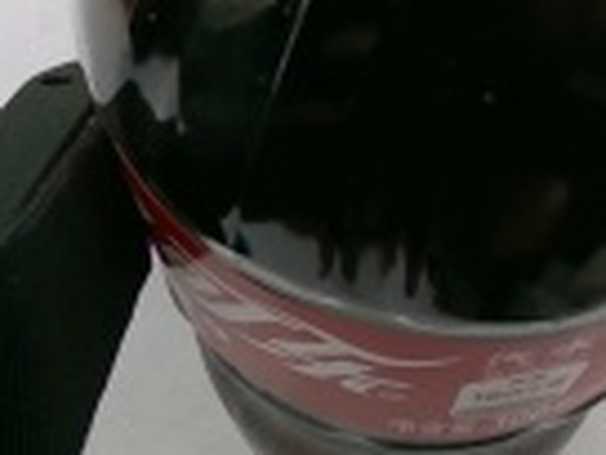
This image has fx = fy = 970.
Pixel (144, 412) from pixel (461, 216), distance (centimetres)? Answer in JSON.
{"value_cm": 15.3}

What is the distance between the camera and pixel (144, 412) (centimetres)? Answer in JSON.
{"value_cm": 20.7}

At what distance from the camera does pixel (434, 42) appear (centimetres)? Answer in JSON.
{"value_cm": 6.3}

